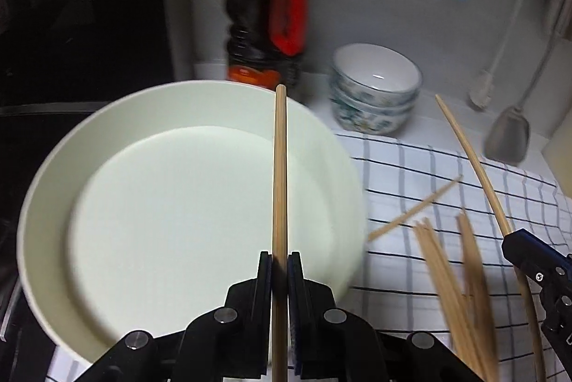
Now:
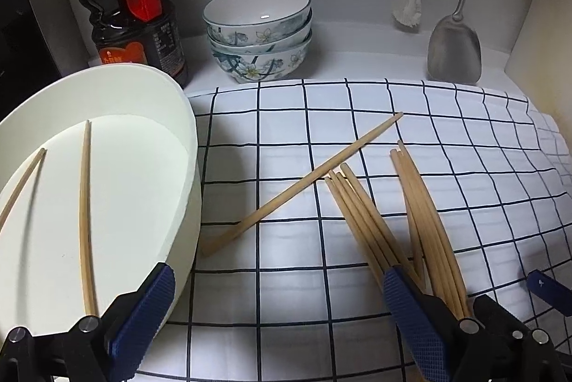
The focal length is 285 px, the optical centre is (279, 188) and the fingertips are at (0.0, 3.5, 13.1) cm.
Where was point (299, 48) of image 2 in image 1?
[404, 115]
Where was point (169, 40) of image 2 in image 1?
[297, 75]
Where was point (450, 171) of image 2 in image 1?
[493, 236]
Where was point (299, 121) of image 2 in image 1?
[394, 176]
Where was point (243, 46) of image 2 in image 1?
[366, 103]
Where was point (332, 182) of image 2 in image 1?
[417, 231]
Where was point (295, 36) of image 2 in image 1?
[405, 106]
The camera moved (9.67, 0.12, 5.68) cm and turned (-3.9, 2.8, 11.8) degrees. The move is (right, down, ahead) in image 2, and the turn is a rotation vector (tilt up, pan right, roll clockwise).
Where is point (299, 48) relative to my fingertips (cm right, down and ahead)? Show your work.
In image 1: (404, 115)
Lens distortion: too large to triangulate
Estimated depth: about 26.9 cm
Right of the camera: about 2.1 cm
Down from the camera: about -14.4 cm
From the fingertips = (right, down, depth) - fingertips = (2.1, -14.4, 26.9) - (0.0, 3.5, 13.1) = (2.1, -17.9, 13.8) cm
Between the fingers? no
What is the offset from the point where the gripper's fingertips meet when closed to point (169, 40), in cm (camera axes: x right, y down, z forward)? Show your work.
In image 1: (297, 75)
Lens distortion: too large to triangulate
Estimated depth: about 26.7 cm
Right of the camera: about -12.1 cm
Down from the camera: about -16.3 cm
From the fingertips = (right, down, depth) - fingertips = (-12.1, -16.3, 26.7) - (0.0, 3.5, 13.1) = (-12.1, -19.8, 13.6) cm
Between the fingers? no
